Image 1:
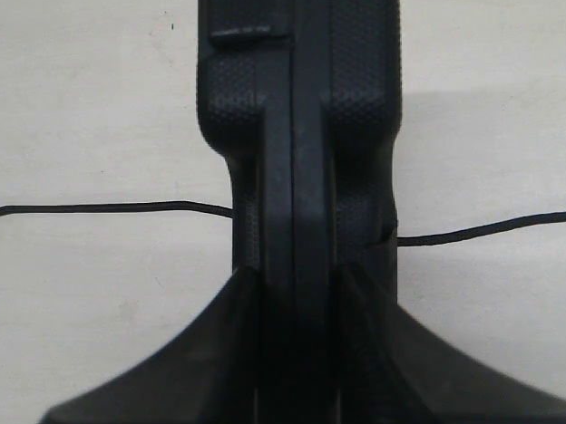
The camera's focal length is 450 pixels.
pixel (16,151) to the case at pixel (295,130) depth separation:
29.1 cm
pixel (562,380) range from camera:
29.1 cm
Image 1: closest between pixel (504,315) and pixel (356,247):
pixel (356,247)
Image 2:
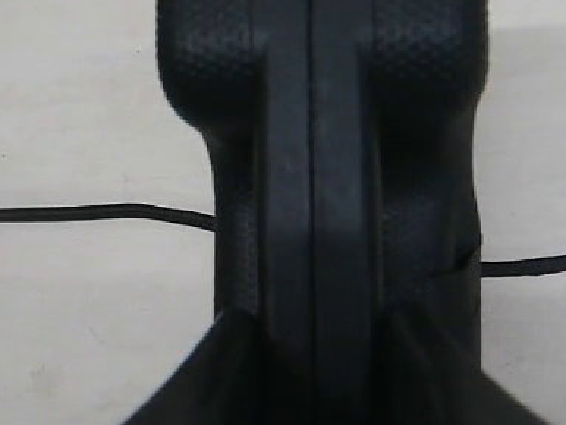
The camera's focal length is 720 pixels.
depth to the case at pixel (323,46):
10.6 cm
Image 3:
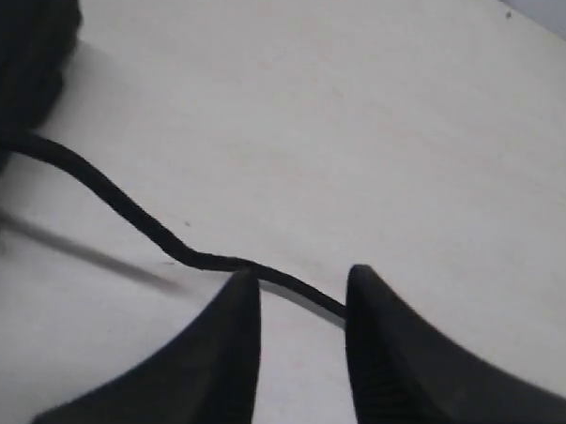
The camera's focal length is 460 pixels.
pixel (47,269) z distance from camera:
21.2 cm
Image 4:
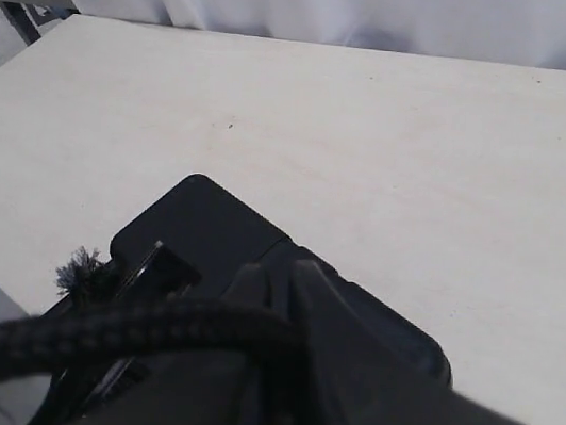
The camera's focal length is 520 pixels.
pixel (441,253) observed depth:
35.3 cm
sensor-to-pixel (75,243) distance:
44.4 cm
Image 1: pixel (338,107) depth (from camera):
10.5 cm
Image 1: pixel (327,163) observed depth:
10.6 cm
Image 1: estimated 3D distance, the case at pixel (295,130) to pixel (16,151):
37.8 cm
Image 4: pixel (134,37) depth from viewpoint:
68.9 cm
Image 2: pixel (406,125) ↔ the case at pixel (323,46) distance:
2.0 cm
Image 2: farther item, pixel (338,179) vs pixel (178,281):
pixel (178,281)
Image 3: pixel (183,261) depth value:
21.8 cm
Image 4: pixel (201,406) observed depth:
6.3 cm
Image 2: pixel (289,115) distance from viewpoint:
10.6 cm
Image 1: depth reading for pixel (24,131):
39.6 cm
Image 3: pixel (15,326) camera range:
20.2 cm
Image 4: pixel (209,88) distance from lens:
55.8 cm
